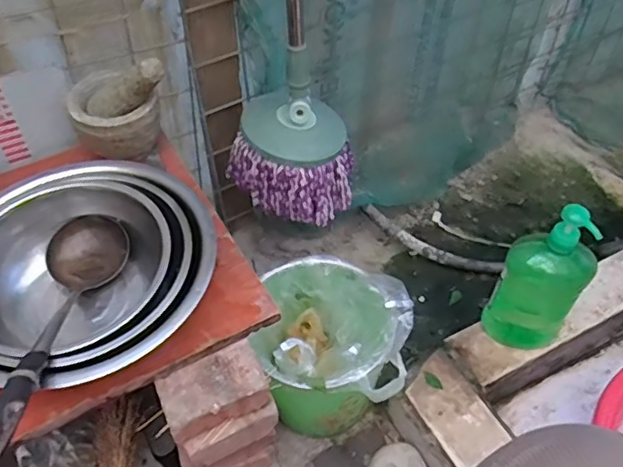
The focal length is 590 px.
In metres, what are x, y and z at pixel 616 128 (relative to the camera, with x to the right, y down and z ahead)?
(0.758, -0.260, 1.467)

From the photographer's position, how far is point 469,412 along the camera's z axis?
83.1 cm

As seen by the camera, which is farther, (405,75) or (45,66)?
(405,75)

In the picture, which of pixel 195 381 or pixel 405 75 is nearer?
pixel 195 381

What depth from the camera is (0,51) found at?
725 millimetres

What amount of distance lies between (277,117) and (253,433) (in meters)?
0.447

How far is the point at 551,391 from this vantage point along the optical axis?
0.987 metres

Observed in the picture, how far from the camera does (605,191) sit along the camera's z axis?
4.046ft

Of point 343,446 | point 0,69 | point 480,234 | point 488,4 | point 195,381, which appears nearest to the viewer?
point 195,381

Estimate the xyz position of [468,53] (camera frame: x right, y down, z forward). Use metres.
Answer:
(0.305, -0.351, 1.149)

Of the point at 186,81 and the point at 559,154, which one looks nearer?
the point at 186,81

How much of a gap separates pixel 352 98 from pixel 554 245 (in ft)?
1.474

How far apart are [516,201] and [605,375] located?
1.317ft

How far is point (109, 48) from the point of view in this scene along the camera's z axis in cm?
77.4

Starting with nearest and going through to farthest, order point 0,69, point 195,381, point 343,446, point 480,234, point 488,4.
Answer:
1. point 195,381
2. point 0,69
3. point 343,446
4. point 488,4
5. point 480,234

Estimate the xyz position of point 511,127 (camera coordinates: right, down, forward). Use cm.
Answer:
(46.8, -24.9, 138.2)

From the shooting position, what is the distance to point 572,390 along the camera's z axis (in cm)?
98.9

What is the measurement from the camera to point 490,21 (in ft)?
3.634

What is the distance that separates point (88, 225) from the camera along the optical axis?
2.281 feet

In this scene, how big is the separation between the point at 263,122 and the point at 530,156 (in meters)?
0.730

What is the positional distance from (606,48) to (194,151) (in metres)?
0.984

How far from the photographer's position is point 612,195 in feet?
4.008

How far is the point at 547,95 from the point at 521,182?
0.748 feet
